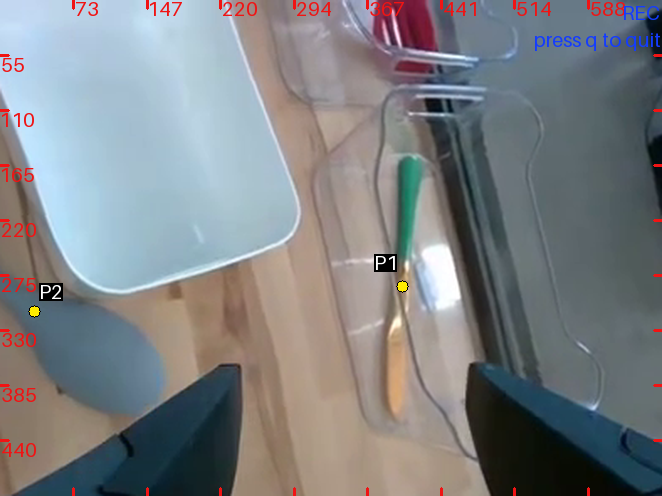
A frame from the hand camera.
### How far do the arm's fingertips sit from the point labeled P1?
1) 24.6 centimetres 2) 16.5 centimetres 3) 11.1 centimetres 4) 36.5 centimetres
4

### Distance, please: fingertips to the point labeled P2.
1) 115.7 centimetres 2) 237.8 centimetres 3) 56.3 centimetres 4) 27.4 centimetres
4

